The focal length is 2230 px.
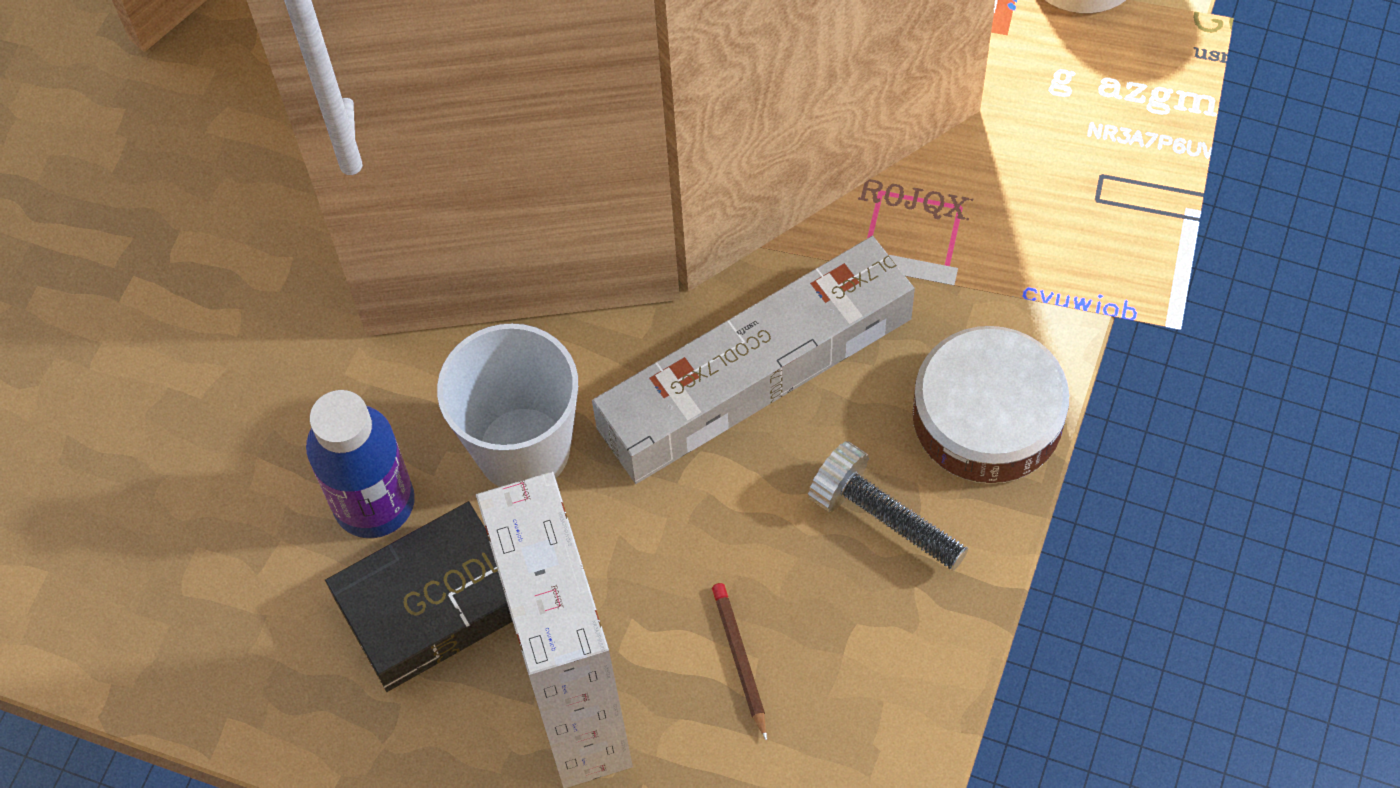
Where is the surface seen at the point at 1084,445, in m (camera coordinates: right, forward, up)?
(0.363, 2.104, -0.049)

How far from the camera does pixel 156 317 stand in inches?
51.47

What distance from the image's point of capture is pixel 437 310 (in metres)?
1.28

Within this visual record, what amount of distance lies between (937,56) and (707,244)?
16.8 cm

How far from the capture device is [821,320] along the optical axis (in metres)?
1.25

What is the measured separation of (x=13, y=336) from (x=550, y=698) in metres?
0.46

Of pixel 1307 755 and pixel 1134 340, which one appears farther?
pixel 1134 340

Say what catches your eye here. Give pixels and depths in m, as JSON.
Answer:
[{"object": "pencil", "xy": [740, 656], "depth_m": 1.194}, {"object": "can", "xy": [990, 404], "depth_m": 1.225}]

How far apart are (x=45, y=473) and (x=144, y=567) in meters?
0.09

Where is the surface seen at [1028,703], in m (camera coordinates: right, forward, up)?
(0.294, 1.993, -0.277)

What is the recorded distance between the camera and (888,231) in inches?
51.82

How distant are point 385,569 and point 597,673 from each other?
208 millimetres

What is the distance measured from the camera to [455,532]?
3.965ft

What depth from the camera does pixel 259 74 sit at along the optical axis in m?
1.38

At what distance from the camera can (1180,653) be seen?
6.592ft

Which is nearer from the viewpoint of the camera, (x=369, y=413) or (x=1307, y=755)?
(x=369, y=413)

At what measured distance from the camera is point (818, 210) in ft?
4.34

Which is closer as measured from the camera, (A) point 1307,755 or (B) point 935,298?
(B) point 935,298
